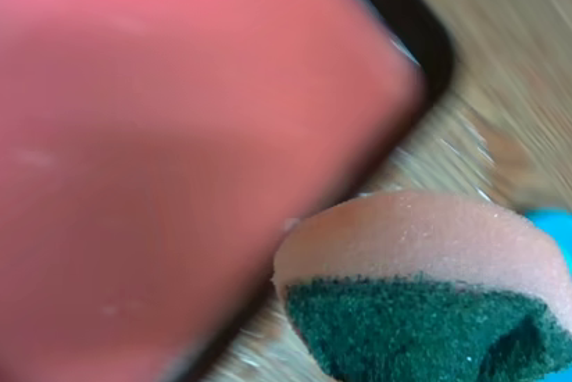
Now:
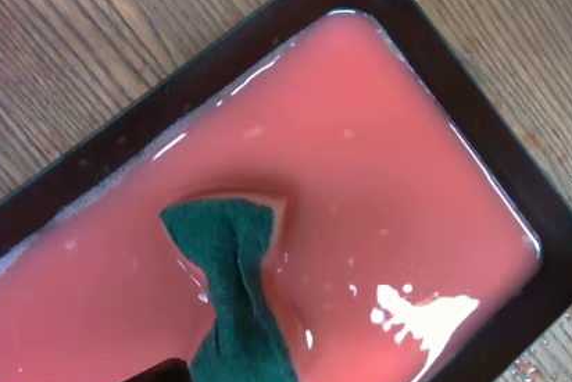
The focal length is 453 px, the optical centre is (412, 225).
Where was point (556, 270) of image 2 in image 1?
[432, 90]
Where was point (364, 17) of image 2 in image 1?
out of view
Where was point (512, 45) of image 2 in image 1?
out of view
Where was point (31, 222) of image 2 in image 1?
out of view
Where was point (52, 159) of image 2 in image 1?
out of view
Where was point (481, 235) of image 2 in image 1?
[358, 62]
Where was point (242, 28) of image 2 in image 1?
out of view
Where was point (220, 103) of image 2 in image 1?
out of view
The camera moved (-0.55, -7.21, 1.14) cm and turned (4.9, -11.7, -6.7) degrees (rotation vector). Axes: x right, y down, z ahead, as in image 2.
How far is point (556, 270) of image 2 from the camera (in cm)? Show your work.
Match in image 1: (432, 90)
Lens distortion: small
Without the rotation = (432, 90) rotated by (-4.9, 11.7, 6.7) degrees = (539, 136)
Shift in y = 136 − 270 = -134 px
Pixels from centre = 136 − 225 = -89 px
Depth = (focal length × move down − pixels from centre × move ahead) / shift = (453 × (-7.21) − (-89) × 1.14) / (-134) = (-3266.13 − (-101.46)) / (-134) = -3164.67 / (-134) = 23.6 cm
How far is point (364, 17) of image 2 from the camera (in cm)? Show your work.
Match in image 1: out of view, so can't triangulate
Depth ≈ 21.9 cm
